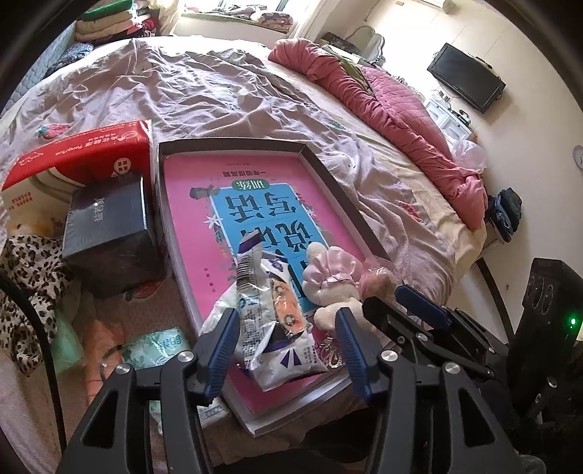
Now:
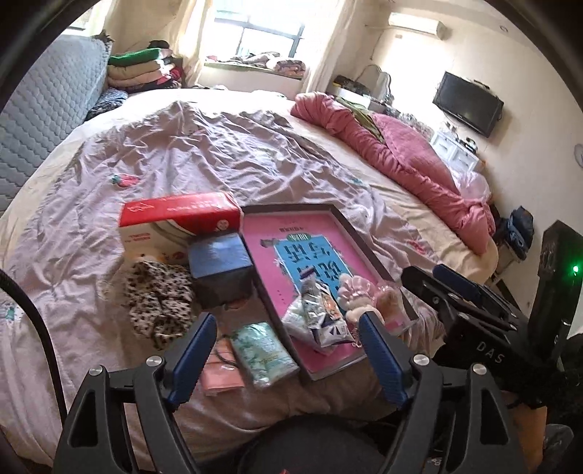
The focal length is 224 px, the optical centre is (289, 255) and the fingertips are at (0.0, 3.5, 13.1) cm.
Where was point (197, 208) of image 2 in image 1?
[90, 146]
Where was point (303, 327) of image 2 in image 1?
[236, 344]
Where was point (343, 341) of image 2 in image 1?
[305, 374]
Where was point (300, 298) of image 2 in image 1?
[236, 286]
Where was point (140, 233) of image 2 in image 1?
[22, 195]
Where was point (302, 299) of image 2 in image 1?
[238, 291]
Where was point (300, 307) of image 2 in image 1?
[234, 304]
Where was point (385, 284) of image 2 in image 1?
[377, 263]
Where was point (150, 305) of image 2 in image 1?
[11, 308]
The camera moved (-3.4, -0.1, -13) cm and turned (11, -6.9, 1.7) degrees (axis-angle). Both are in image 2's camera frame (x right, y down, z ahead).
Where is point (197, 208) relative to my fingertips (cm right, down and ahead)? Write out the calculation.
Match in image 1: (90, 146)
Lens distortion: too large to triangulate
Depth ≈ 28.4 cm
Right of the camera ≈ -12.5 cm
Down from the camera ≈ -6.3 cm
From the fingertips = (right, down, depth) − fingertips = (-12.5, -6.3, 28.4) − (0.0, 3.5, 13.1) = (-12.5, -9.8, 15.3) cm
Is that point where the fingertips would close? no
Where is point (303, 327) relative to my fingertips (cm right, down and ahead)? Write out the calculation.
Match in image 1: (236, 344)
Lens distortion: small
With the camera's turn undone = (236, 344) rotated by (-11, 6.9, -1.7) degrees = (263, 397)
Shift in y = 397 − 327 = 70 px
Pixels from centre = 397 − 255 = 142 px
Depth = (focal length × move down − pixels from centre × move ahead) / shift = (224 × (-0.1) − 142 × (-13)) / 70 = (-22.4 − (-1846)) / 70 = 1823.6 / 70 = 26.1 cm
Right of the camera ≈ 1.7 cm
Down from the camera ≈ 8.8 cm
From the fingertips = (right, down, depth) − fingertips = (1.7, 8.8, 26.1) − (0.0, 3.5, 13.1) = (1.7, 5.3, 13.0) cm
Is that point where the fingertips would close? no
